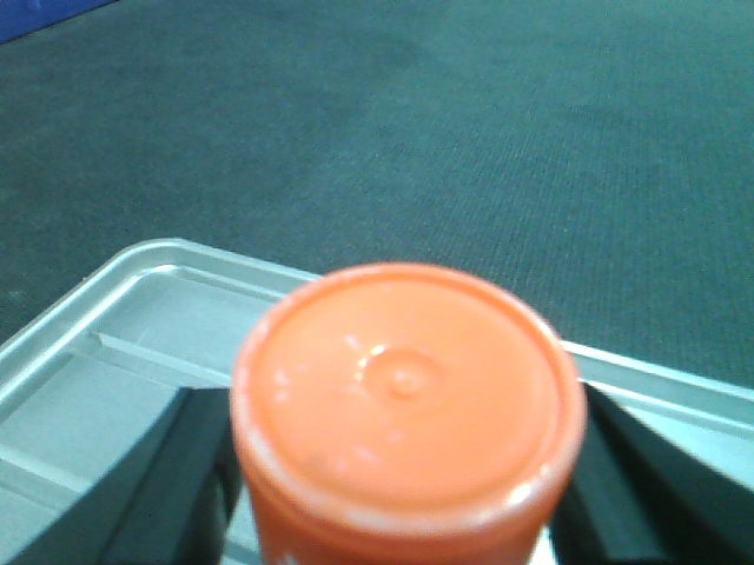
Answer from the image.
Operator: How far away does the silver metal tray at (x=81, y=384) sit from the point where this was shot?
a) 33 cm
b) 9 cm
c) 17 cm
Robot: c)
